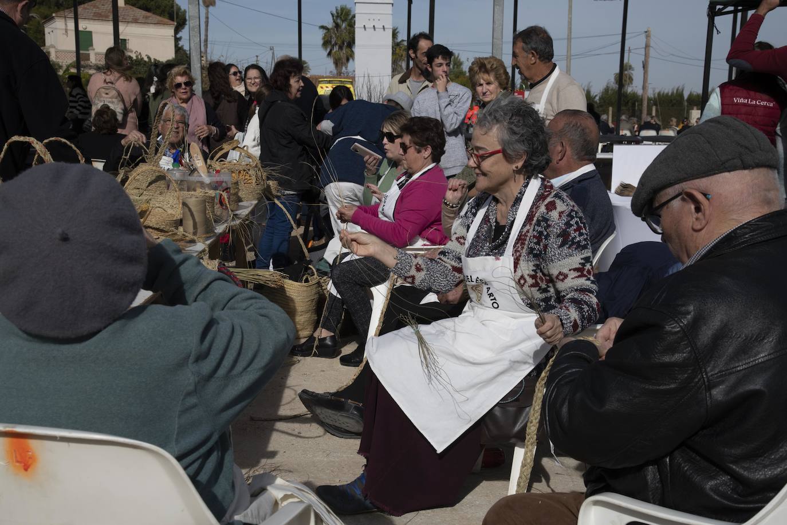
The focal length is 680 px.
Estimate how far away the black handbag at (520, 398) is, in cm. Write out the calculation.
Opposite edges: (551, 350), (519, 442)
Actual size ≈ 38.8 cm
Size in pixels = √((551 - 519)² + (442 - 350)²) = 97 px
Distance from the camera = focal length × actual size / size in pixels = 680 × 38.8 / 97 = 272.0 cm
